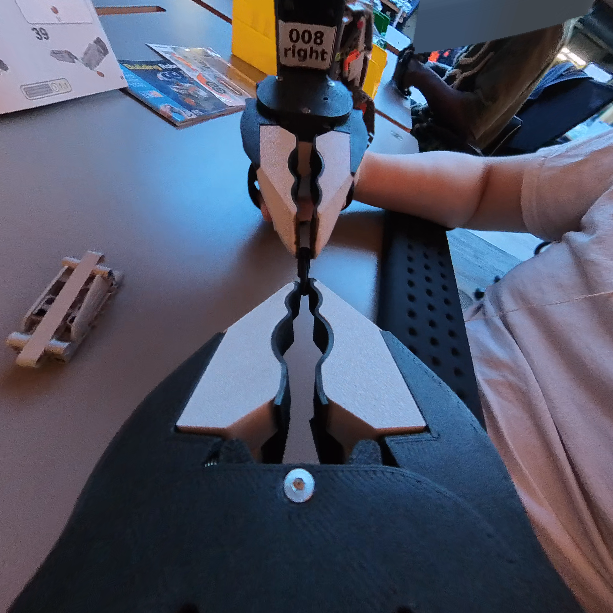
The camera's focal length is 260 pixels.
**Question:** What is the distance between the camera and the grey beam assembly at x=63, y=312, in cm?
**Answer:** 14.0 centimetres

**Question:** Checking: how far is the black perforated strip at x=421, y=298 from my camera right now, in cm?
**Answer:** 26.9 centimetres

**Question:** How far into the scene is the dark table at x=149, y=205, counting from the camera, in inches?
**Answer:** 8.9 inches

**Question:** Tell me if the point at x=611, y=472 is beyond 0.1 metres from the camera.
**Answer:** yep

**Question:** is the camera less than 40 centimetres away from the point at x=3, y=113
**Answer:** yep

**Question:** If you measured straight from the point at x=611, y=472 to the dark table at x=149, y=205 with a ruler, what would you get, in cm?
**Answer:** 39.6 centimetres

